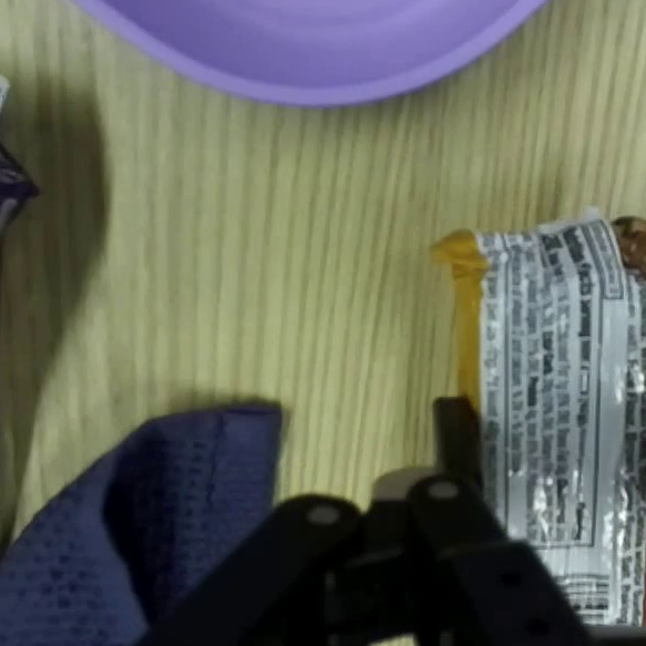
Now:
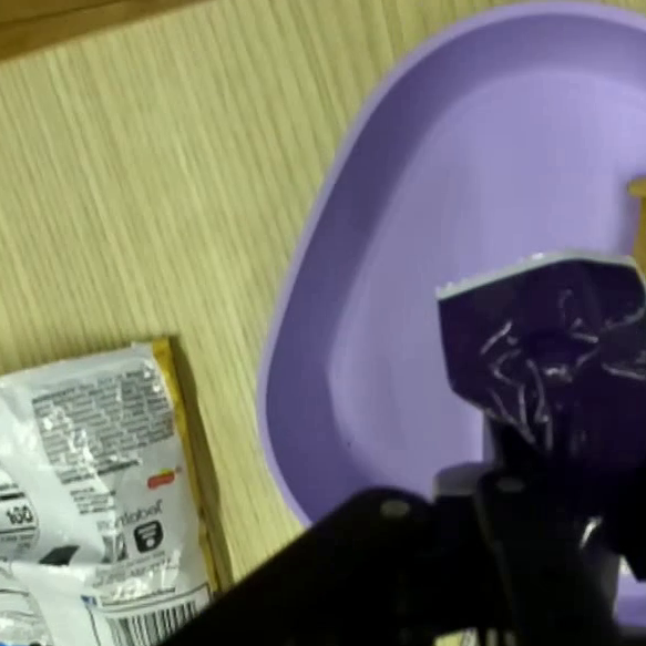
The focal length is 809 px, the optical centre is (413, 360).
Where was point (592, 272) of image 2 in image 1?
moved
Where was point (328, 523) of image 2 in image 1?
on the gripper
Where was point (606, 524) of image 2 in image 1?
moved
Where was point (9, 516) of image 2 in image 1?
out of view
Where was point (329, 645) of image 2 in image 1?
on the gripper
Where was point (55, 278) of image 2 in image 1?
out of view
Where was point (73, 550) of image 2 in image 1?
out of view
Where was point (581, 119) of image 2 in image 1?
out of view
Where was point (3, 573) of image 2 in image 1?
out of view
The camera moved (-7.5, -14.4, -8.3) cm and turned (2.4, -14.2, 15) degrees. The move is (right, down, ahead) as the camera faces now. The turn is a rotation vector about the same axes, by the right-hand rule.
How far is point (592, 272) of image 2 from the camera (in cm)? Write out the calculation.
Match in image 1: it moved, so can't triangulate
Depth ~ 13.8 cm
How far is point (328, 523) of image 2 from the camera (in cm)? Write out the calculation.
Match in image 1: it moves with the camera, so can't triangulate
Depth ~ 11.7 cm
